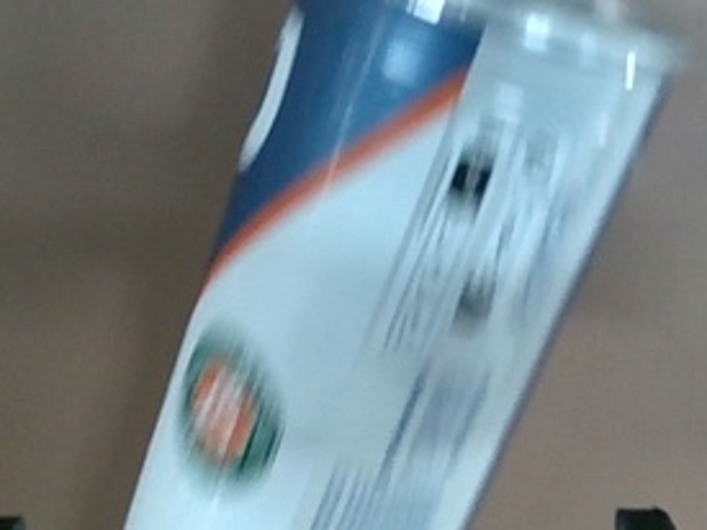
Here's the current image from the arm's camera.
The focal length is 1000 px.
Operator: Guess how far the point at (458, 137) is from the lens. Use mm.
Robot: 160 millimetres
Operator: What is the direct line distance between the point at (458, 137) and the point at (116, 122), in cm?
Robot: 11.2 centimetres
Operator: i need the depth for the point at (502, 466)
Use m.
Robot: 0.271 metres
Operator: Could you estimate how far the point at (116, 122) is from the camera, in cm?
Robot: 24.2 centimetres
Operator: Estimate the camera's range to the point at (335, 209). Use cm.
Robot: 16.9 centimetres
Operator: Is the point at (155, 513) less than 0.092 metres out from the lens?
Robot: no
